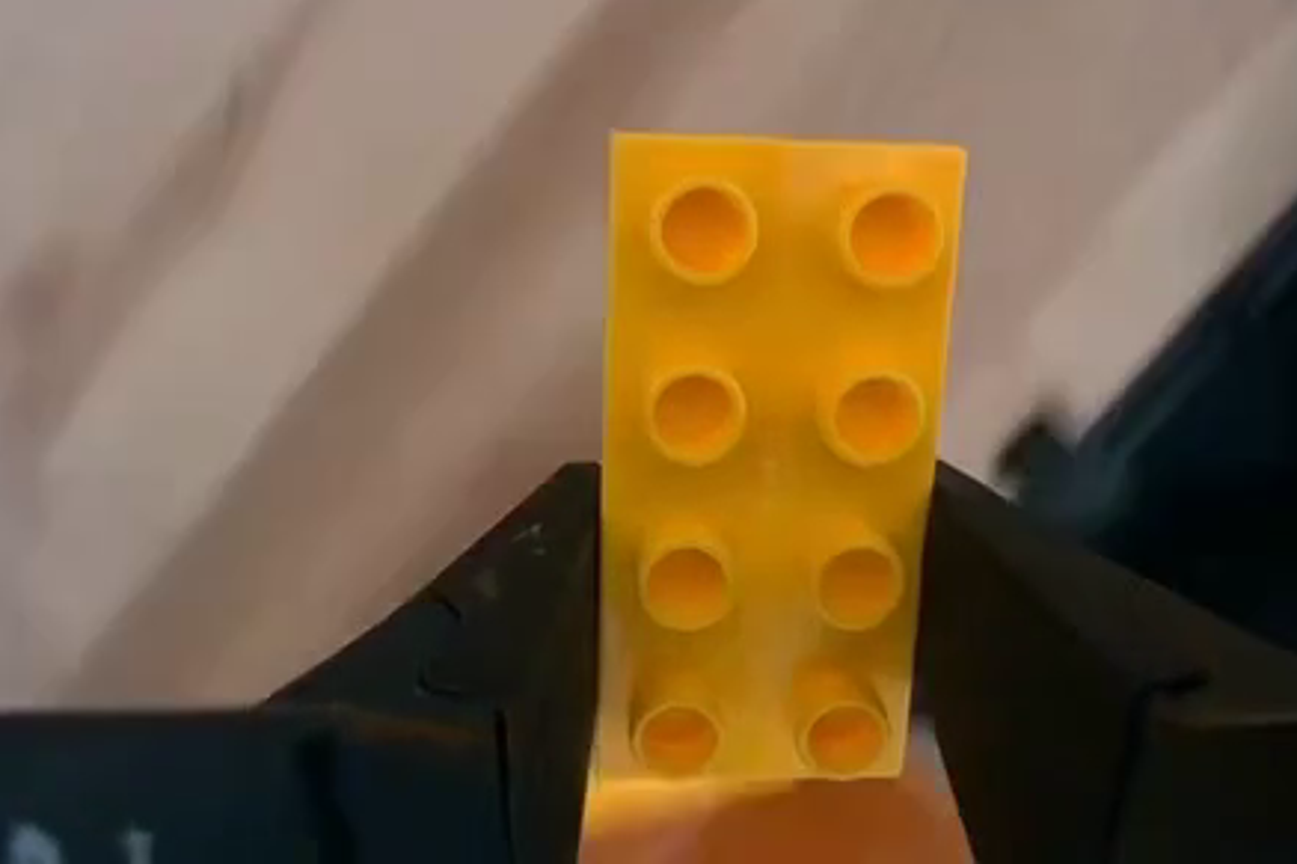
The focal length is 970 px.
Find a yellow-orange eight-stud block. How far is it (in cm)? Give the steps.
Location: (776, 393)
Endpoints: (771, 781), (788, 139)
Size in pixels = √((788 - 771)² + (781 - 139)²) = 642 px
Physical size ≈ 6.1 cm
Depth = focal length × physical size / size in pixels = 970 × 6.1 / 642 = 9.2 cm
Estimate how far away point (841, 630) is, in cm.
9.2
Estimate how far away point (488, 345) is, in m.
0.232
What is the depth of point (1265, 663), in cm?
6.1
